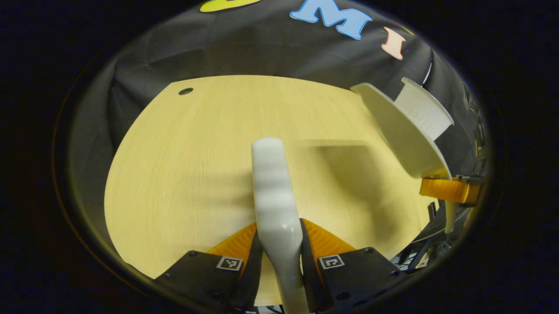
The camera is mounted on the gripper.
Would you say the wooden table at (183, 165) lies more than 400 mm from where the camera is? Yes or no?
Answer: No
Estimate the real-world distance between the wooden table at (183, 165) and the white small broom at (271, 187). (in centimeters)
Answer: 17.6 cm
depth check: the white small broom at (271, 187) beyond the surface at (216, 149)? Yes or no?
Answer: No
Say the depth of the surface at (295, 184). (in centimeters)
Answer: 21.7 cm
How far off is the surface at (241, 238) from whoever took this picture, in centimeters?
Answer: 9.7 cm
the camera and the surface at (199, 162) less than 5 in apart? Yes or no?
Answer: No
